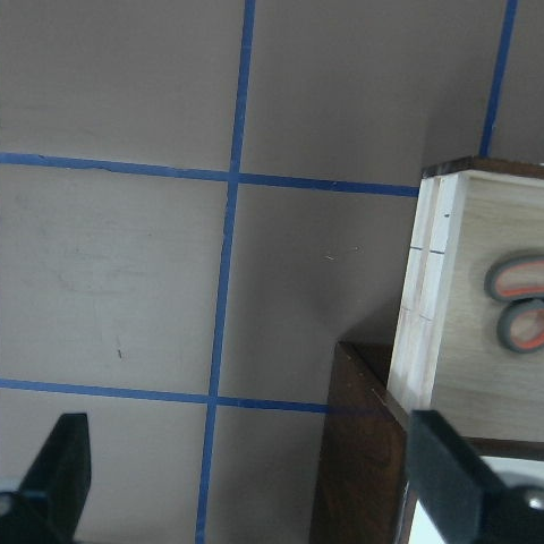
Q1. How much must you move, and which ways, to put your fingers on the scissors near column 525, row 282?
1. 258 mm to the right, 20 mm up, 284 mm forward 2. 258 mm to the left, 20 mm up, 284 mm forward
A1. 1

